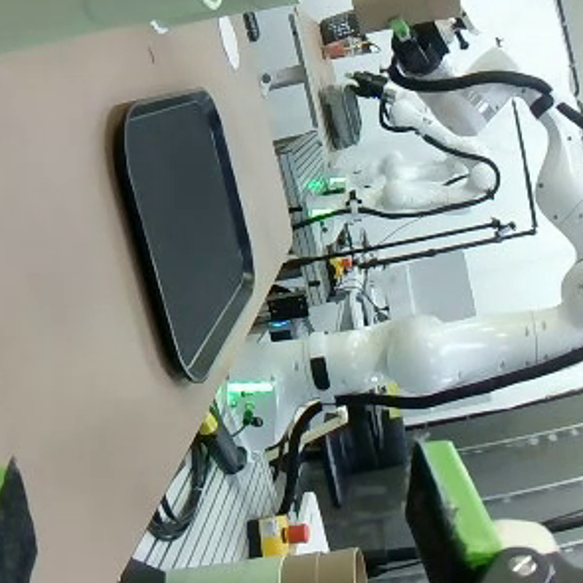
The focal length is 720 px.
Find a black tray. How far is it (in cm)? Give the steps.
Position in the image: (172, 165)
Endpoints: (157, 99), (218, 353)
Span in the image = √((218 − 157)² + (353 − 99)²) = 261 px
Physical span ≈ 27.7 cm
Depth = focal length × physical span / span in the image = 720 × 27.7 / 261 = 76.4 cm
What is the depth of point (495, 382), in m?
1.082
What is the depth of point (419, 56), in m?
1.111
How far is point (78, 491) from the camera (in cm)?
42.4
